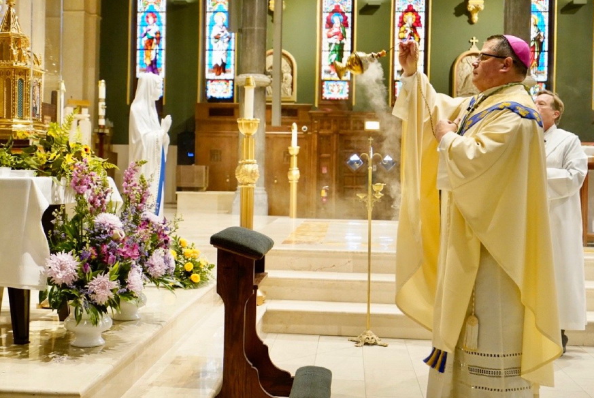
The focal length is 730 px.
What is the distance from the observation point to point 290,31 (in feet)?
49.0

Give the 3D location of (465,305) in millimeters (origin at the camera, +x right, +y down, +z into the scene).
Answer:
(778, 491, 3444)

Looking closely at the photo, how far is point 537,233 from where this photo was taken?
3.46 metres

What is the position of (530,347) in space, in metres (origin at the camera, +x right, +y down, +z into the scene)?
(1.06, 0.67, 3.40)

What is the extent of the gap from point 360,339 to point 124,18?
37.6ft

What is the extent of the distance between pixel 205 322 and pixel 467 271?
2.29 m

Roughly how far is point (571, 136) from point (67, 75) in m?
11.5

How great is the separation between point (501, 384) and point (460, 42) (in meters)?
12.4

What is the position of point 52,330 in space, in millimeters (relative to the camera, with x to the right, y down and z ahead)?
(-1308, 705, 3900)

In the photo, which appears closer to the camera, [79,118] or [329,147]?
[79,118]

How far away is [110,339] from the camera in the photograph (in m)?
3.64

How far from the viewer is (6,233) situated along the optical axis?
332 cm

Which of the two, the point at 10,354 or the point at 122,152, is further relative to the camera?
the point at 122,152

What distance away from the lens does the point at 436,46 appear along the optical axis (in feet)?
49.1

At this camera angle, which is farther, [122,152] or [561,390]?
[122,152]

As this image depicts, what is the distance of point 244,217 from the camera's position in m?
5.41

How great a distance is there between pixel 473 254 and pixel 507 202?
285 millimetres

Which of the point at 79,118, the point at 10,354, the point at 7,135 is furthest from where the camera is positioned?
the point at 79,118

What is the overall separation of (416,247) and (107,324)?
1.62 meters

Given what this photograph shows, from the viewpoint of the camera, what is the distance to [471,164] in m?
3.39

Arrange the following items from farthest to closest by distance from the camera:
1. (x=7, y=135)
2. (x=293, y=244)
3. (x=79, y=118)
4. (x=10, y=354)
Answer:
(x=79, y=118), (x=293, y=244), (x=7, y=135), (x=10, y=354)

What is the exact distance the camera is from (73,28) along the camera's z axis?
14.4 meters

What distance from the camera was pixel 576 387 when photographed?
4639 millimetres
